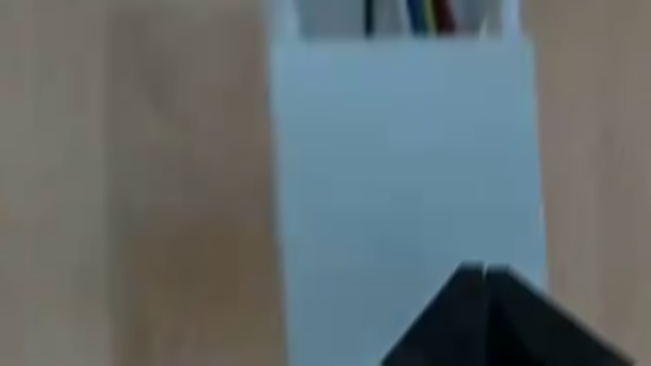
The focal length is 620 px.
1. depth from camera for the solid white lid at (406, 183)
around 119 mm
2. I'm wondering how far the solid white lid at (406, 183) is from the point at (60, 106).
around 98 mm
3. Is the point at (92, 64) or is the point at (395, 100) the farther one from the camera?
the point at (92, 64)
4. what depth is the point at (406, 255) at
around 119 mm
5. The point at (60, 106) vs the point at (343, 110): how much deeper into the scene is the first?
around 48 mm
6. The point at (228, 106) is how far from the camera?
around 169 mm
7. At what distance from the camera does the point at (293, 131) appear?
around 122 mm
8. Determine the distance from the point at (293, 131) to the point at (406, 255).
around 32 mm
